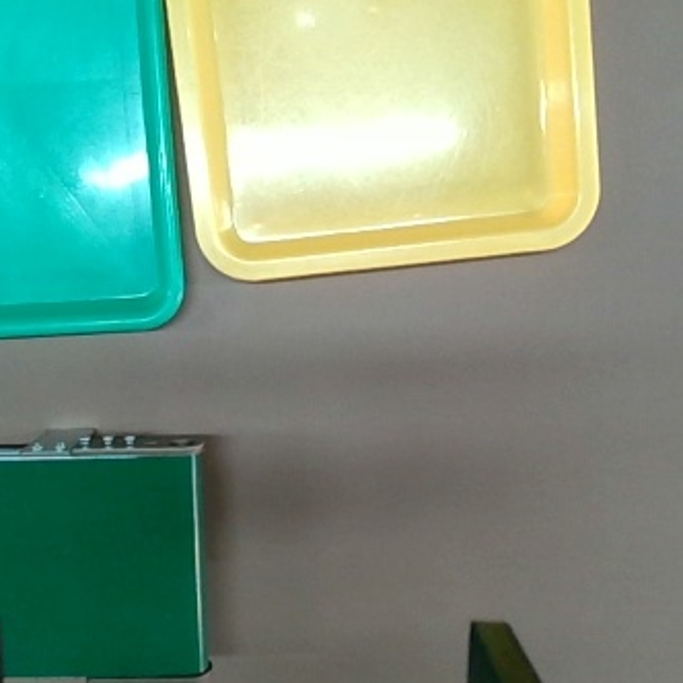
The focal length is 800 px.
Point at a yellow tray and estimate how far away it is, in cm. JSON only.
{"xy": [379, 19], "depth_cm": 52.6}
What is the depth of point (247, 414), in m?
0.56
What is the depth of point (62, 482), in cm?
50.5
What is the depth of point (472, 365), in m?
0.56
